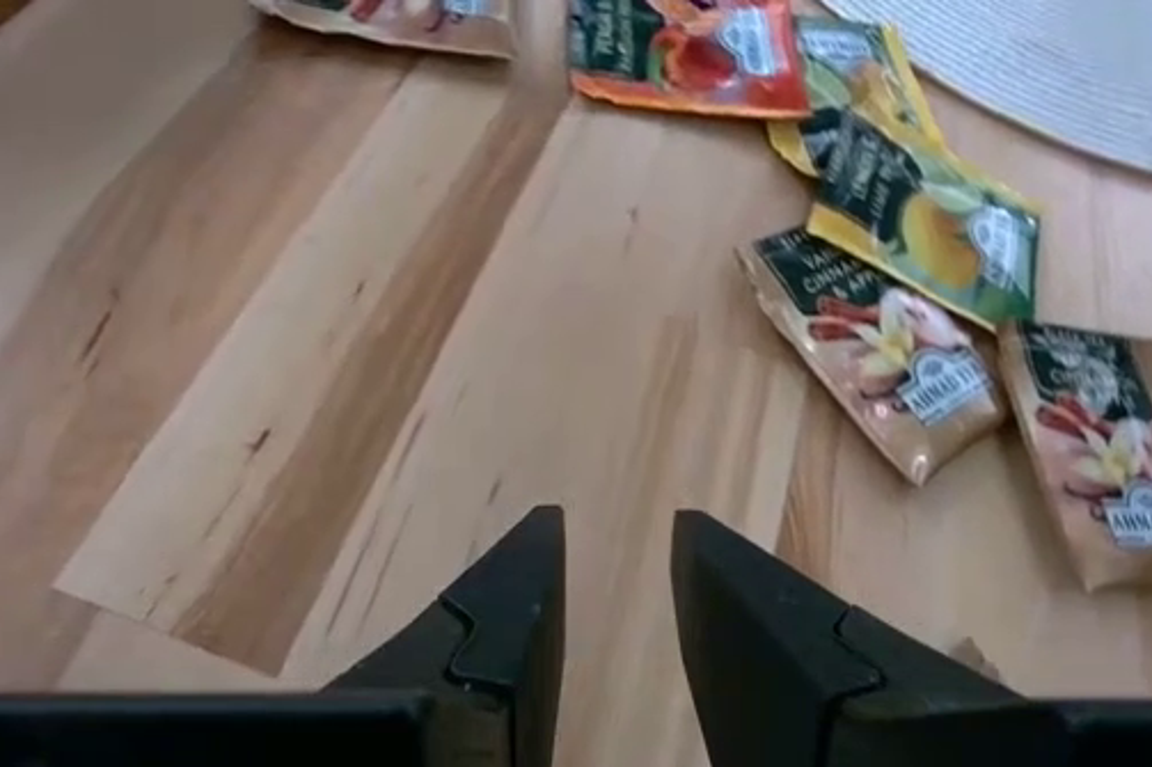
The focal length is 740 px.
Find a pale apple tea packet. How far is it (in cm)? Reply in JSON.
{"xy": [1137, 504], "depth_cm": 18.7}
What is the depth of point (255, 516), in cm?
14.6
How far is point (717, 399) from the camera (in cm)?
18.2
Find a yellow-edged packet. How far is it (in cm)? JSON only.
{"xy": [912, 209], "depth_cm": 21.7}
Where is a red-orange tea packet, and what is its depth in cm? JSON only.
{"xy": [683, 56], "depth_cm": 23.2}
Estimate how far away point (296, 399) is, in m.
0.16
